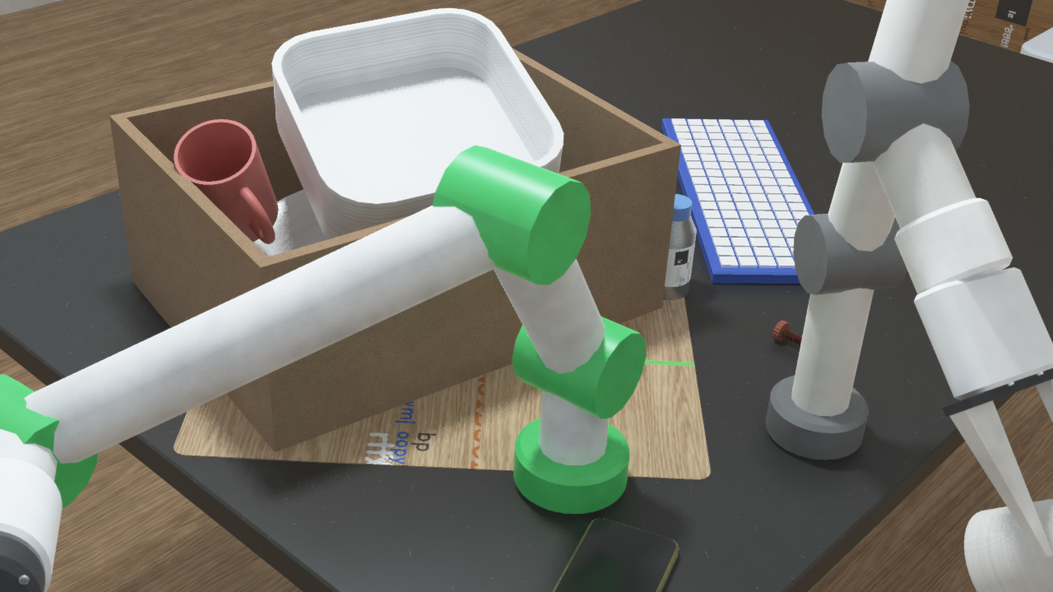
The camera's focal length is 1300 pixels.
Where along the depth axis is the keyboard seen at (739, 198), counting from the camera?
138.7 centimeters
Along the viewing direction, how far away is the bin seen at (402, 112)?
119.1 centimeters
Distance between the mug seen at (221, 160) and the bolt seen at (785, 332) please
52.2 centimeters
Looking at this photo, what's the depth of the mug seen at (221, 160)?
111.5 centimeters
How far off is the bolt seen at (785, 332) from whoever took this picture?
118.0 centimeters
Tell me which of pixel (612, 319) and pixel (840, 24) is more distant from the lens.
pixel (840, 24)
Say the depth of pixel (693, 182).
141.3 centimeters
